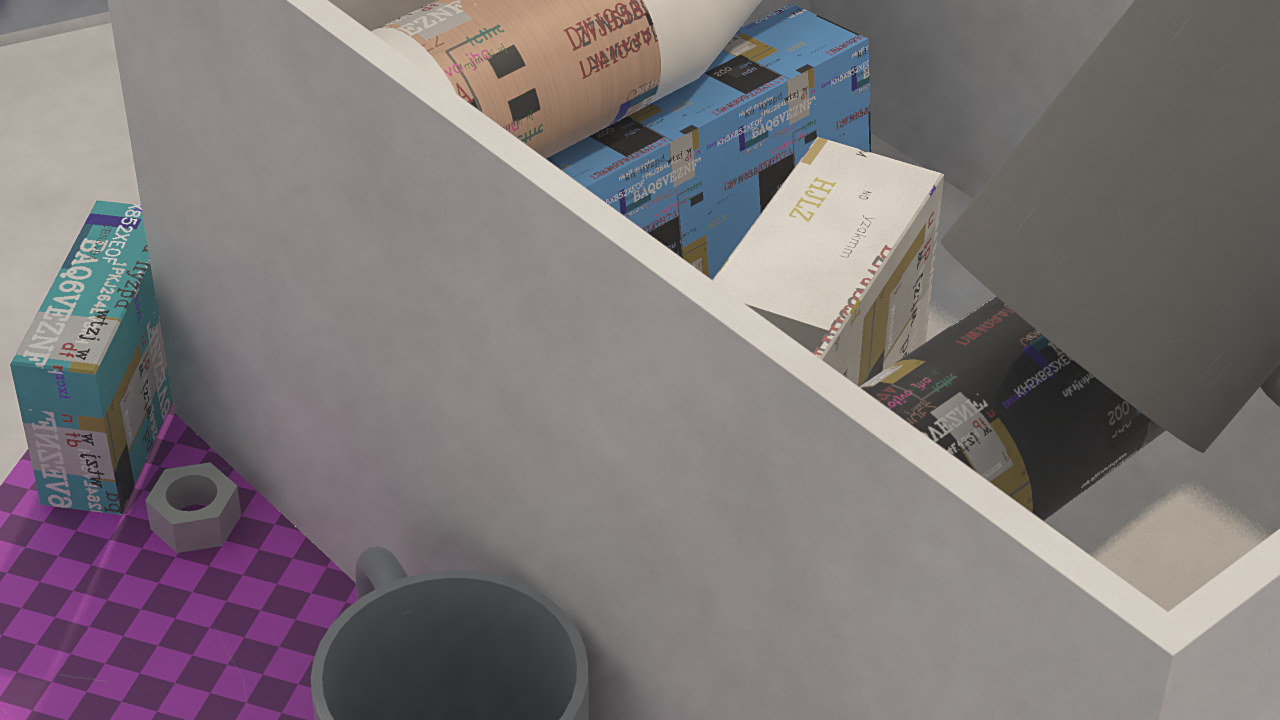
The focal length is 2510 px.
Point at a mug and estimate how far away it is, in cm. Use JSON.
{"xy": [448, 650], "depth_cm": 71.9}
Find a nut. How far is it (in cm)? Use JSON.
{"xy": [193, 492], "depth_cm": 82.3}
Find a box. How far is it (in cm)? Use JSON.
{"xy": [95, 368], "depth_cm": 78.2}
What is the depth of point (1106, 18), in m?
0.848
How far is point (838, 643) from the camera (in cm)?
58.6
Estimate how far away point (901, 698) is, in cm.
57.5
